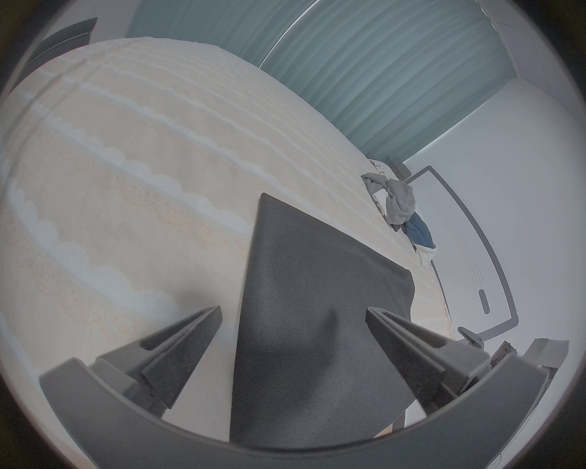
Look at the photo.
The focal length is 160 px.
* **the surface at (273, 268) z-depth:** 11.2 centimetres
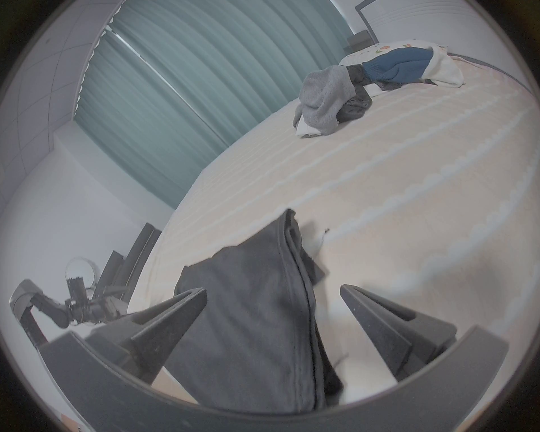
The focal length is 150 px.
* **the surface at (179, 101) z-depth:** 111.5 centimetres
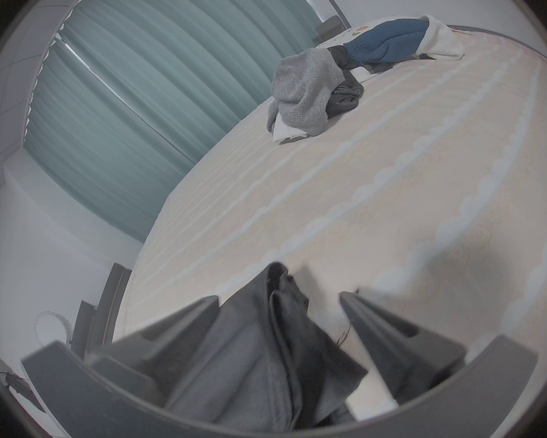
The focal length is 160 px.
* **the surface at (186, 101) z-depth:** 103.6 centimetres
